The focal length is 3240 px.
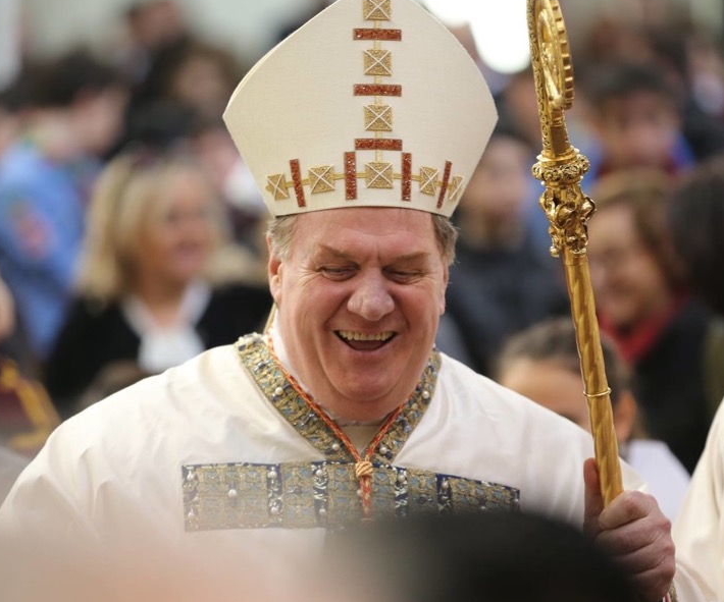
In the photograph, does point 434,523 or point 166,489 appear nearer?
point 434,523

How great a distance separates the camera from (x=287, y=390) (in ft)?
24.0

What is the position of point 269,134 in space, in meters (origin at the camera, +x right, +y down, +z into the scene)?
(-0.21, -0.38, 7.44)

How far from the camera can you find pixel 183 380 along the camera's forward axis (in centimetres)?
749

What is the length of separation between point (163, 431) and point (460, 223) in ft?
31.0

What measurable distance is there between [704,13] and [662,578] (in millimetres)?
22996

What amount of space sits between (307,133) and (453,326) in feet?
25.0

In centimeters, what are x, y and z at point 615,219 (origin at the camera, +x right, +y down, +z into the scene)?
(109, -35, 1389)

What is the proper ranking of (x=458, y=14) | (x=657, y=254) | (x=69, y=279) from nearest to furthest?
(x=657, y=254), (x=69, y=279), (x=458, y=14)

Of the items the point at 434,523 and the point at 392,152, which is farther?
the point at 392,152

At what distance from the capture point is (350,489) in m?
7.09

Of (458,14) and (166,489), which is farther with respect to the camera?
(458,14)

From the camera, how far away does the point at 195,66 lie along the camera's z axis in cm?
2481

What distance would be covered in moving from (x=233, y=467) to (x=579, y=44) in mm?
20917

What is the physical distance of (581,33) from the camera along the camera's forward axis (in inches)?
1118

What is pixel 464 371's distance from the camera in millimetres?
8001

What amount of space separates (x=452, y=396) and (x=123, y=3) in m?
25.5

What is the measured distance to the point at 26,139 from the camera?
73.2 ft

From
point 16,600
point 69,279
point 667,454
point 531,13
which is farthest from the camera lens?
point 69,279

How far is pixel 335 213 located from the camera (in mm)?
7086

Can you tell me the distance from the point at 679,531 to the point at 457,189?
109 centimetres

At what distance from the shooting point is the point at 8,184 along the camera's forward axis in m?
20.2

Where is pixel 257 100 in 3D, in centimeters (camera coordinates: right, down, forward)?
(-24, -46, 741)
